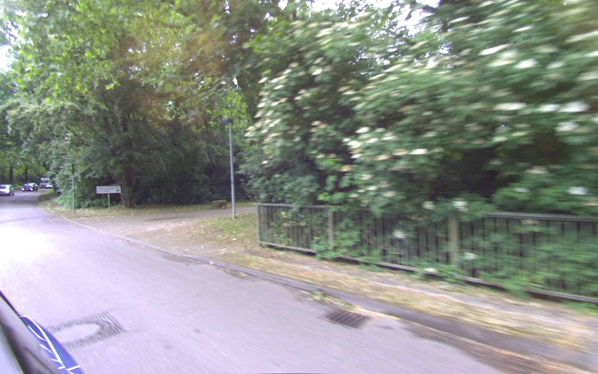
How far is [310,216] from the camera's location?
598cm

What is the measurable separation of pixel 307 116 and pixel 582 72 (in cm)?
352

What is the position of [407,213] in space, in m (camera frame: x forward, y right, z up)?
(4.51, 1.64, -0.38)

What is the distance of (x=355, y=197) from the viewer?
16.3 ft

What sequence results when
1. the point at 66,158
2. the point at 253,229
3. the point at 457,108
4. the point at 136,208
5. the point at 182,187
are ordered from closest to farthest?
the point at 457,108
the point at 253,229
the point at 136,208
the point at 182,187
the point at 66,158

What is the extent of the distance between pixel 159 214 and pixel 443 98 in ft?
52.7

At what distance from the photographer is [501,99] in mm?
3330

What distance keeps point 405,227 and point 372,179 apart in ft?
3.73

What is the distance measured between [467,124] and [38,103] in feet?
71.5

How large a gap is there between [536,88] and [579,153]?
3.03 feet

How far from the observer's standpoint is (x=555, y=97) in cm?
309

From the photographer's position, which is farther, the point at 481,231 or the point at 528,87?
the point at 481,231

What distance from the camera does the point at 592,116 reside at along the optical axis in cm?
299

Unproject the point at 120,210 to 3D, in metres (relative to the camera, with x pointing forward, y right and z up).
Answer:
(18.73, -10.51, -1.43)

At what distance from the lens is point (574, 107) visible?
10.00ft

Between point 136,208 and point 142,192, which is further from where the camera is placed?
point 142,192

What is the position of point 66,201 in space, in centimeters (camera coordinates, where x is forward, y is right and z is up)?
(2205, -1613, -108)

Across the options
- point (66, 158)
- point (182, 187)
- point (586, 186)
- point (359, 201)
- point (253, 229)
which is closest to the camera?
point (586, 186)

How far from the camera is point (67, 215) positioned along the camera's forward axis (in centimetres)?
1668

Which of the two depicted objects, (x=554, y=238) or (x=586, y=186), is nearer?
(x=586, y=186)

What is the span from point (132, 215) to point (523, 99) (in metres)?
17.1

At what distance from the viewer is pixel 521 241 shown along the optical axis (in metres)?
3.62

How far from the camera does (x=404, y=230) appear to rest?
5.01 meters
